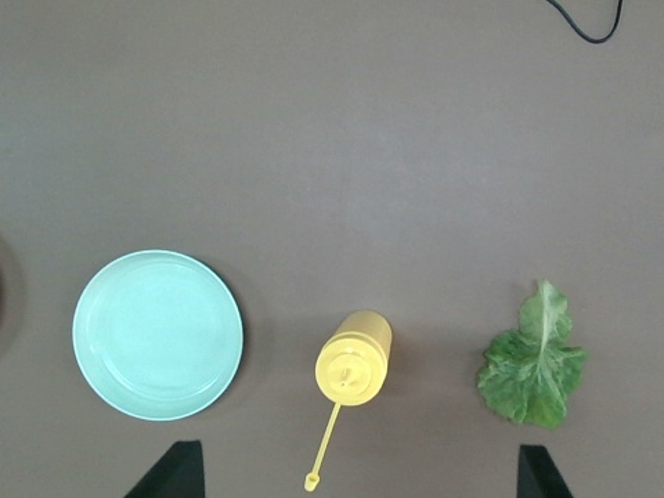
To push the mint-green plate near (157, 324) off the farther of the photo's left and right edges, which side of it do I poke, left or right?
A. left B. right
A
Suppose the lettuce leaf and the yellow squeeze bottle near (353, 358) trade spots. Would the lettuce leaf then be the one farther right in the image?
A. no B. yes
A
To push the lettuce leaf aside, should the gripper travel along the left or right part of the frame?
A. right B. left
A
